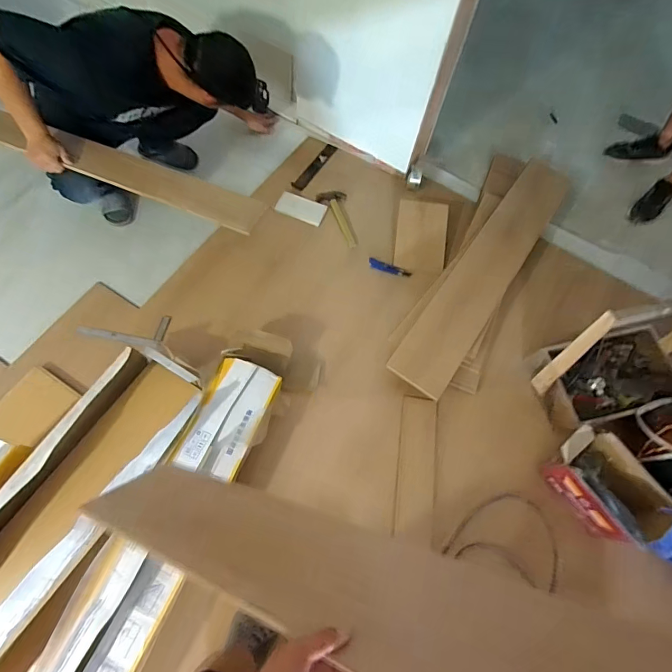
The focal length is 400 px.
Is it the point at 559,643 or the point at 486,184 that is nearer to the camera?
the point at 559,643

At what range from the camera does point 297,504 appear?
1191mm

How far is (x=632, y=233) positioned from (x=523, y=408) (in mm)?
966

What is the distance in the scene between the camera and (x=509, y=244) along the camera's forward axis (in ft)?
4.699

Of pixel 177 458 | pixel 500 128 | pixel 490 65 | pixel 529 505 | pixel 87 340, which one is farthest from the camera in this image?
pixel 490 65

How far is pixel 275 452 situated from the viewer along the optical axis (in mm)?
1210

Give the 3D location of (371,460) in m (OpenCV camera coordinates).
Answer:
(0.113, 0.393, 1.248)

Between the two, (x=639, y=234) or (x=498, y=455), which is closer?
(x=498, y=455)

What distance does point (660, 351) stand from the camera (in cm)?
132.0

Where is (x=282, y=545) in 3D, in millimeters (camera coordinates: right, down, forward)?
(-155, 610, 1151)

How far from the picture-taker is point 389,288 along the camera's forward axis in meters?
1.455

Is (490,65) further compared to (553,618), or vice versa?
(490,65)

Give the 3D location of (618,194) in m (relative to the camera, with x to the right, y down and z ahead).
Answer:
(1.212, -0.607, 1.698)

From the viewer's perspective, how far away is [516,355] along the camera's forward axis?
1.390m

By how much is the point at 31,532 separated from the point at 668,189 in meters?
2.432

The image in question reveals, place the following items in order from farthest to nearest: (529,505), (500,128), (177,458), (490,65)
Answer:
1. (490,65)
2. (500,128)
3. (529,505)
4. (177,458)

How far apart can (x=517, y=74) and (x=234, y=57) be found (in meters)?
1.872

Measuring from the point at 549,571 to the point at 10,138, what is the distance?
2.217 metres

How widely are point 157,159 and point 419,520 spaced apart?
1.547m

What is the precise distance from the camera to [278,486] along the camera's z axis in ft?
3.915

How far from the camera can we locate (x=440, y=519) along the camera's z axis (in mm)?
1190

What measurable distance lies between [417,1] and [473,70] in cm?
129.3

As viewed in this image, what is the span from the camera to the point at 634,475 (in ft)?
3.670
